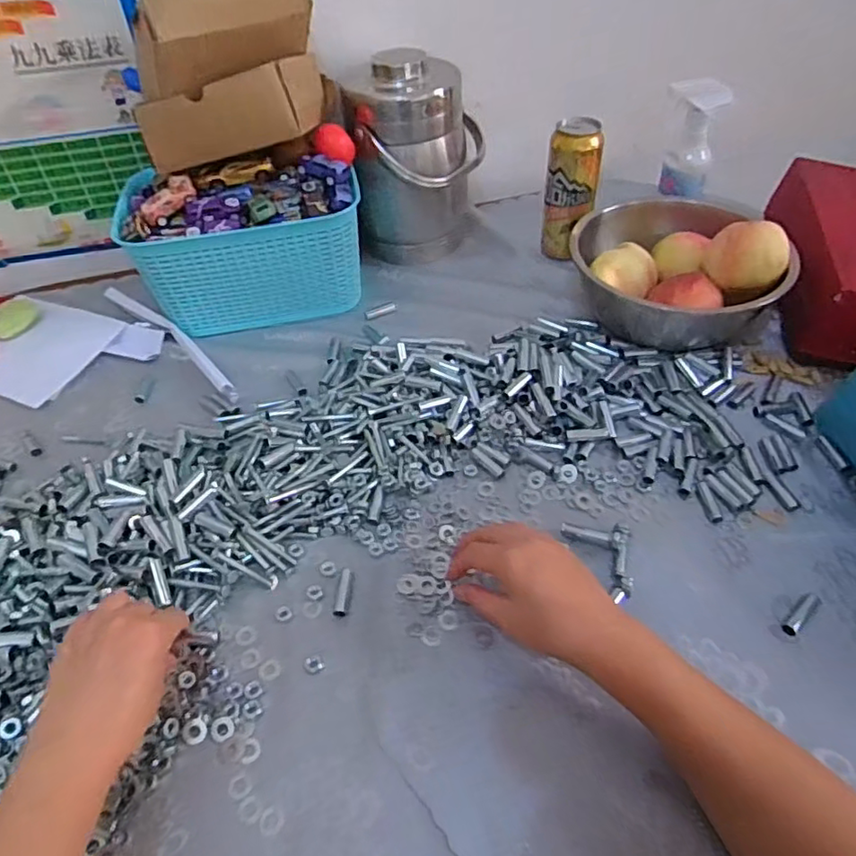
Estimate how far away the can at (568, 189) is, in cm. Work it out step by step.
Edges: (579, 117), (563, 260)
Actual size ≈ 18.7 cm
Size in pixels = √((579 - 563)² + (260 - 117)²) = 144 px
Focal length ≈ 600 px
Distance = focal length × actual size / size in pixels = 600 × 18.7 / 144 = 77.9 cm
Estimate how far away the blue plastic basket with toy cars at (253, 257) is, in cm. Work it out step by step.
Edges: (113, 242), (360, 242)
Actual size ≈ 30.2 cm
Size in pixels = 360 - 113 = 247 px
Distance = focal length × actual size / size in pixels = 600 × 30.2 / 247 = 73.4 cm
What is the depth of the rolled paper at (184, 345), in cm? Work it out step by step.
Edges: (109, 287), (237, 394)
Actual size ≈ 20.4 cm
Size in pixels = √((237 - 109)² + (394 - 287)²) = 167 px
Distance = focal length × actual size / size in pixels = 600 × 20.4 / 167 = 73.3 cm
